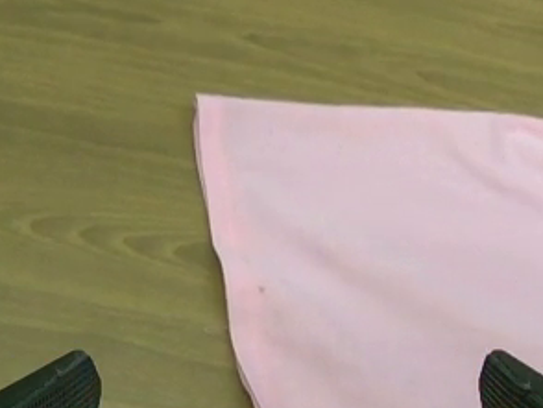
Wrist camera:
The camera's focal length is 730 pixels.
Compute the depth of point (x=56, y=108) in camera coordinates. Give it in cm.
~43.8 cm
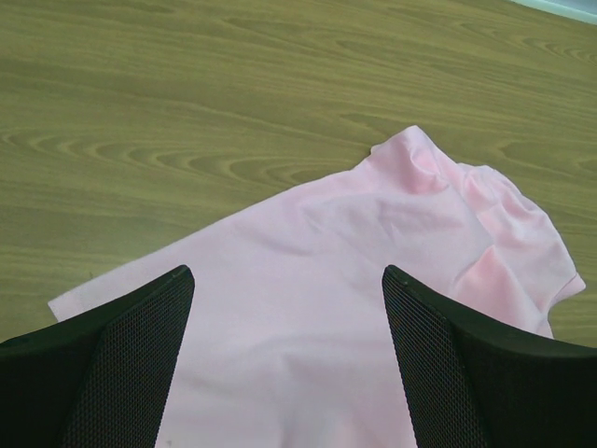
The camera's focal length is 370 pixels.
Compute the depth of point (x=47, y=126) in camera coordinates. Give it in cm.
~30.6 cm
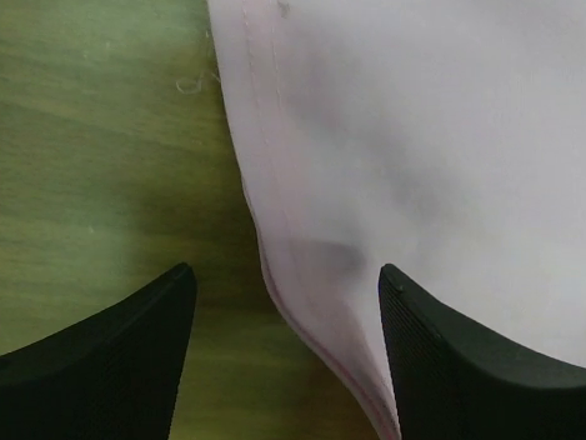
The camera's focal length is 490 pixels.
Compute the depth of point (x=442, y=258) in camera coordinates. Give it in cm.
~16.4 cm
